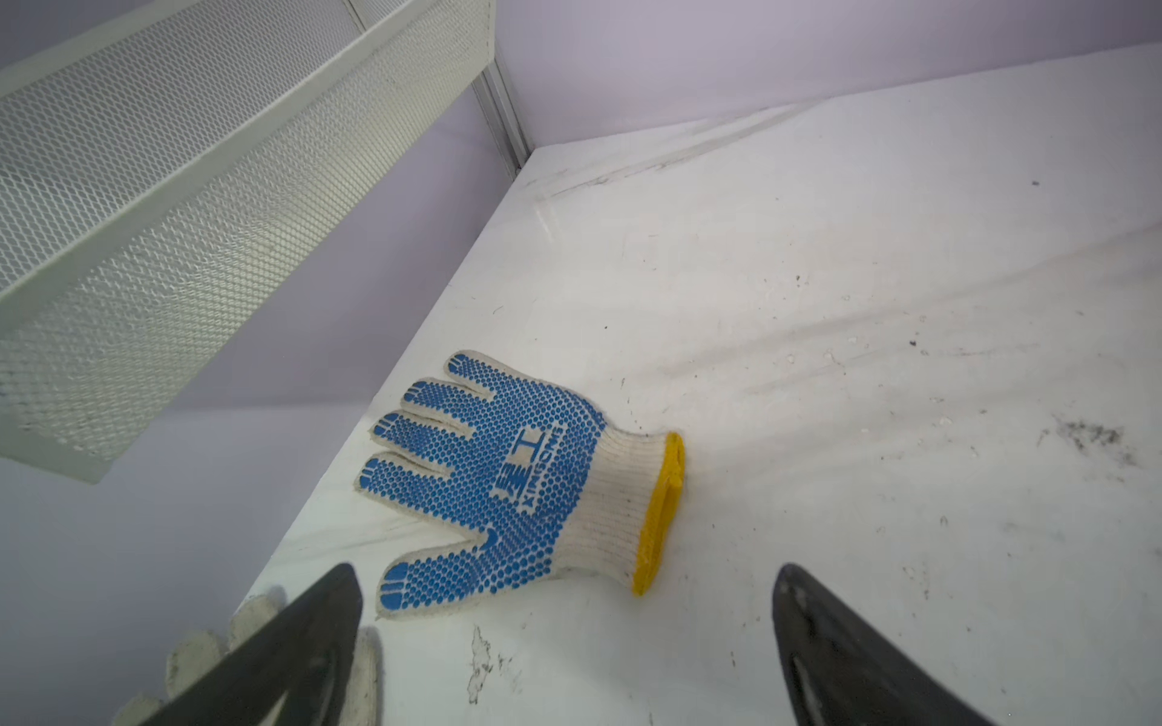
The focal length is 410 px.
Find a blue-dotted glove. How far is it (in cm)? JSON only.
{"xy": [506, 457], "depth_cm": 25.1}
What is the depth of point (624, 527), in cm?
19.7
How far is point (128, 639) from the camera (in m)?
0.239
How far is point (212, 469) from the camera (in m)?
0.270
